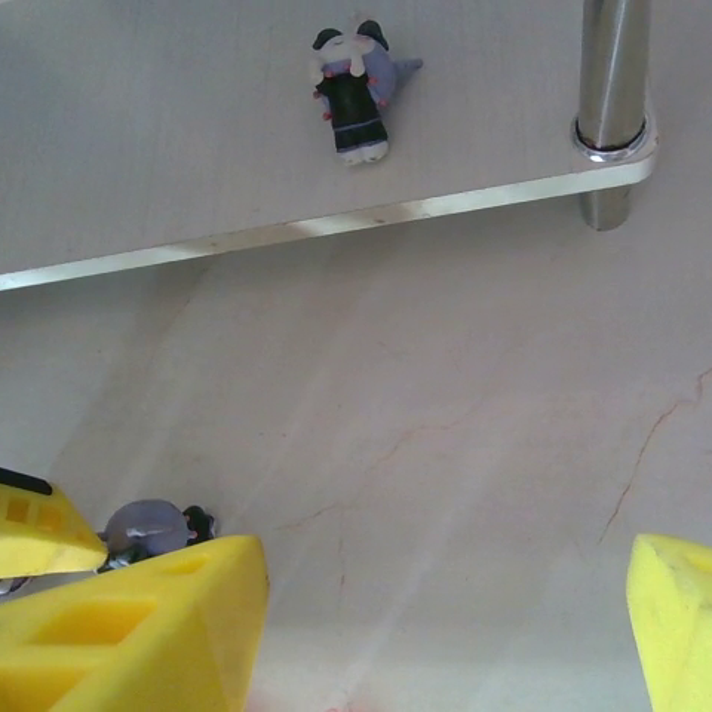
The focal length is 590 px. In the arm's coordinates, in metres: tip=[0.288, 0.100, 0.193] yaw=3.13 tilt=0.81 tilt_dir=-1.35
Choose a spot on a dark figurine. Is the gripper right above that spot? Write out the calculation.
Dark figurine: pixel (353, 92)
Where the gripper would land: (540, 552)
Offset right in the image ≈ -0.061 m
Offset up in the image ≈ 0.183 m
Image right, in the arm's axes = (cos(yaw), sin(yaw)) = (cos(3.13), sin(3.13)) = (-1.000, 0.012)
Image up, in the arm's axes = (-sin(yaw), cos(yaw)) = (-0.012, -1.000)
Move = offset right * image right + offset up * image up = -0.061 * (-1.000, 0.012) + 0.183 * (-0.012, -1.000) = (0.059, -0.184) m
New position = tip + move = (0.288, 0.100) + (0.059, -0.184) = (0.347, -0.084) m
Distance to move = sqrt(0.059^2 + (-0.184)^2) = 0.193 m
Lined up (within 0.02 m)? 0.193 >= 0.02, so no
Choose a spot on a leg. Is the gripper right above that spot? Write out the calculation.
Leg: pixel (614, 104)
Where the gripper would land: (540, 552)
Offset right in the image ≈ 0.042 m
Offset up in the image ≈ 0.157 m
Image right, in the arm's axes = (cos(yaw), sin(yaw)) = (cos(3.13), sin(3.13)) = (-1.000, 0.012)
Image up, in the arm's axes = (-sin(yaw), cos(yaw)) = (-0.012, -1.000)
Move = offset right * image right + offset up * image up = 0.042 * (-1.000, 0.012) + 0.157 * (-0.012, -1.000) = (-0.044, -0.156) m
New position = tip + move = (0.288, 0.100) + (-0.044, -0.156) = (0.244, -0.056) m
Distance to move = sqrt((-0.044)^2 + (-0.156)^2) = 0.162 m
Lined up (within 0.02 m)? 0.162 >= 0.02, so no
